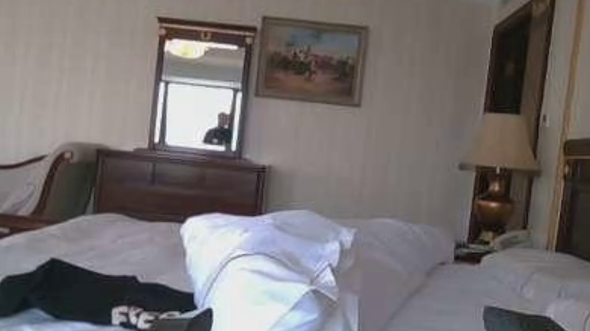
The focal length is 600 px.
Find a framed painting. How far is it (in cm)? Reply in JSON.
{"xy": [309, 61], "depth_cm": 442.1}
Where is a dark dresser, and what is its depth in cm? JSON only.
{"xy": [141, 183], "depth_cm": 399.9}
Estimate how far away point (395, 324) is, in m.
1.507
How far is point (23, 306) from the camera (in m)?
1.131
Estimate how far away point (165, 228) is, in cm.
229.9
